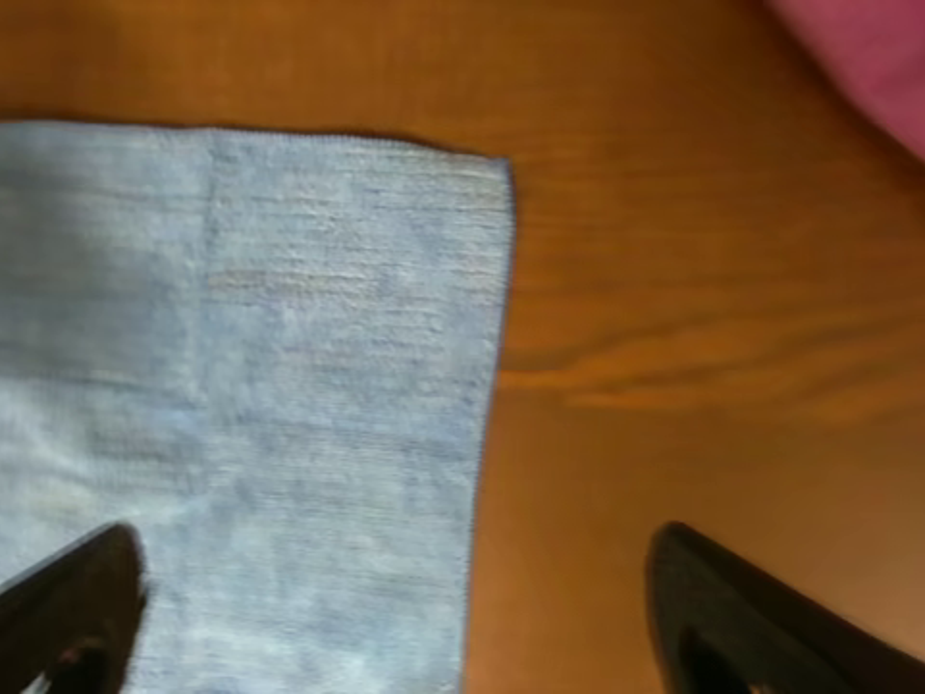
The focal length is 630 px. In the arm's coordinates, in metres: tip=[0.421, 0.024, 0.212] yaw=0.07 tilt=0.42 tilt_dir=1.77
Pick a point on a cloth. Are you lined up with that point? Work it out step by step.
Cloth: pixel (203, 359)
Spot straight below the gripper: (413, 410)
Offset right in the picture ≈ -0.109 m
Offset up in the picture ≈ 0.025 m
Picture right, in the arm's axes = (cos(yaw), sin(yaw)) = (cos(0.07), sin(0.07)) = (0.998, 0.070)
Picture up, in the arm's axes = (-sin(yaw), cos(yaw)) = (-0.070, 0.998)
Move = offset right × picture right + offset up × picture up = -0.109 × (0.998, 0.070) + 0.025 × (-0.070, 0.998) = (-0.111, 0.017) m
Goal = tip + move = (0.421, 0.024) + (-0.111, 0.017) = (0.310, 0.041) m
Distance to move = √((-0.111)² + 0.017²) = 0.112 m
Lined up (within 0.02 m)? 0.112 ≥ 0.02, so no
